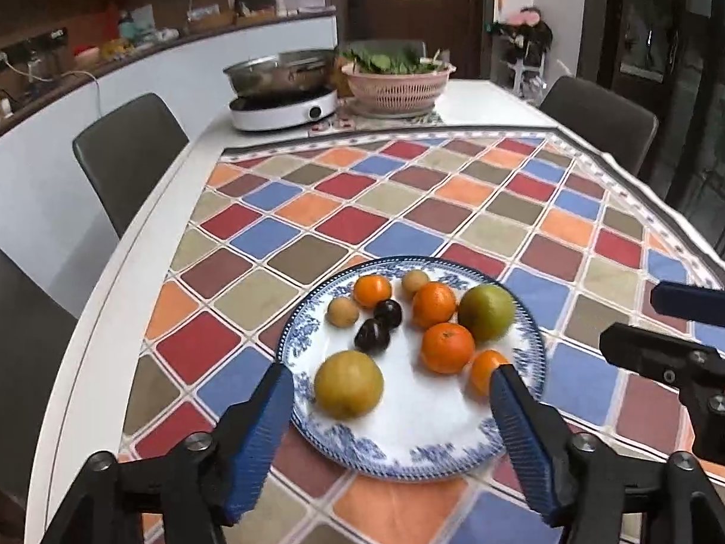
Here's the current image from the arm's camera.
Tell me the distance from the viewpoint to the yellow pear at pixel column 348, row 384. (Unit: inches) Looks like 9.1 inches.
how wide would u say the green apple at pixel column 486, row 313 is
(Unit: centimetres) Just about 4.6 centimetres.
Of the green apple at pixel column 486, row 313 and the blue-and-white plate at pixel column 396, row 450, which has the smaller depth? Looks like the blue-and-white plate.
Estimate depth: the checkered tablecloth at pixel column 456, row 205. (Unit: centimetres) Looks like 47.5 centimetres.
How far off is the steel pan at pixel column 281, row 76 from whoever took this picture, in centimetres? Approximately 63.7 centimetres.
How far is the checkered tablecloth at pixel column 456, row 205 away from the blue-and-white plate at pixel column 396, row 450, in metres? My estimate is 0.334 metres.
